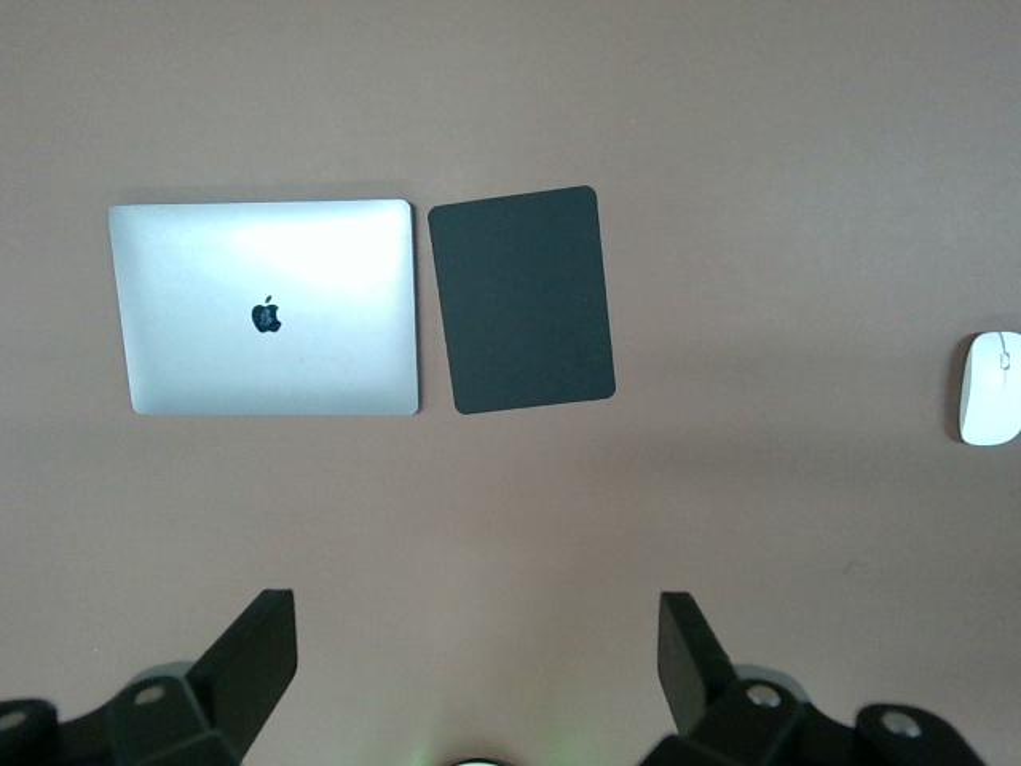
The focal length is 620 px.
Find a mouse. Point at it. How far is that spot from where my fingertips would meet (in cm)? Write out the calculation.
Where the fingertips would meet: pixel (476, 623), depth: about 16.4 cm
Mouse: pixel (989, 386), depth: about 58.5 cm
Forward = object depth - fingertip depth = 58.5 - 16.4 = 42.1 cm
Right of the fingertips: about 46.4 cm
Down from the fingertips: about -6.5 cm
Straight-line distance = sqrt(forward^2 + right^2 + down^2) = sqrt(42.1^2 + 46.4^2 + (-6.5)^2) = 63.0 cm
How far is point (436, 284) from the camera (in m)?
0.613
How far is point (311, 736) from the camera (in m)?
0.712
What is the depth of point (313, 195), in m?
0.602
